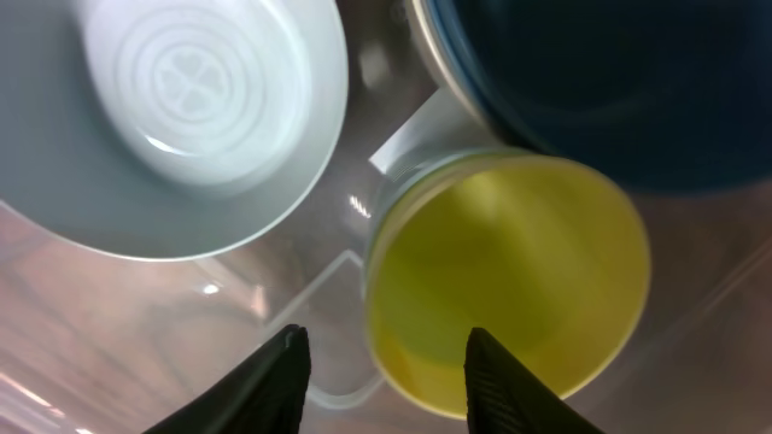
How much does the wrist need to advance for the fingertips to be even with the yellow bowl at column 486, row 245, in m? 0.105 m
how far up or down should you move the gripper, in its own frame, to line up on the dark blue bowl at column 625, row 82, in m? 0.052 m up
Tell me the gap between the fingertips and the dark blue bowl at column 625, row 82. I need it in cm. 18.1 cm
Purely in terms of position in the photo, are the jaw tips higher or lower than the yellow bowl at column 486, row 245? lower
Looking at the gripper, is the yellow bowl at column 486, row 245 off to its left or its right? right
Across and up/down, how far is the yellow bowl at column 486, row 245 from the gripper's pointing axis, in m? 0.053 m right, 0.026 m down
